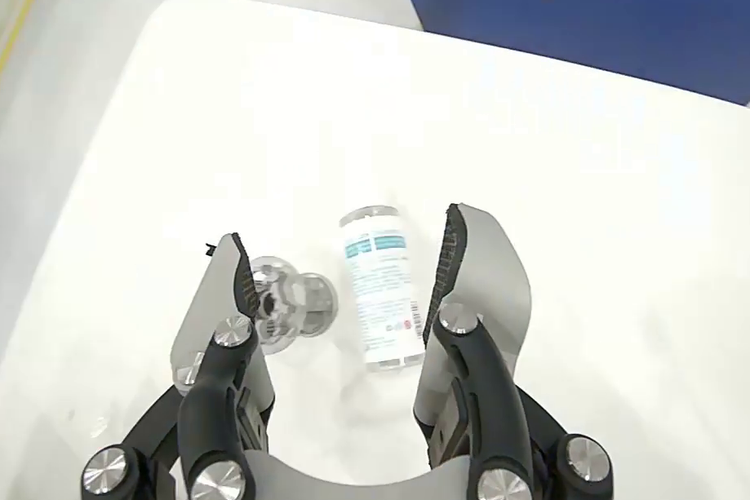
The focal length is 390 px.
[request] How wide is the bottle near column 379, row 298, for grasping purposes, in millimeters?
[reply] 36
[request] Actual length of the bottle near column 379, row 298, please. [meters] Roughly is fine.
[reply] 0.09
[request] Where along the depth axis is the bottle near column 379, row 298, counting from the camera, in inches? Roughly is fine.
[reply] 9
